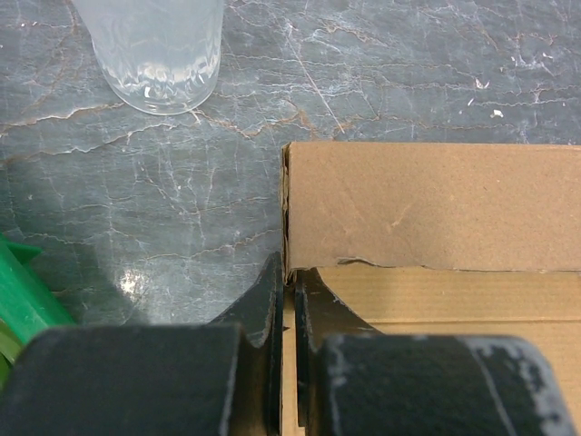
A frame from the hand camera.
From the camera's point of view, is pixel 470,113 or the box at 428,201 farther away? Return JSON.
Answer:
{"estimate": "pixel 470,113"}
Is pixel 349,113 farther from the camera than pixel 118,71, or is it the other way around? Return JSON.
Answer:
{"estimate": "pixel 349,113"}
Looking at this photo, what's the depth of pixel 477,236? Measure in centimeters. Return JSON.
Answer:
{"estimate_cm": 10.8}
Tell me the distance between the box at 428,201 and pixel 118,71. Measure in centimeters. Return JSON.
Answer:
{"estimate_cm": 15.2}
Depth estimate for pixel 80,274, please. Measure in centimeters. Return JSON.
Answer:
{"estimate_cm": 18.1}
Tell me: pixel 216,44 or pixel 279,30, which is nearer the camera? Return JSON.
Answer:
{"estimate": "pixel 216,44"}
Give me the direct distance from pixel 216,44 to pixel 349,113. Measure in centimeters. Return JSON.
Answer:
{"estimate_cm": 9.4}
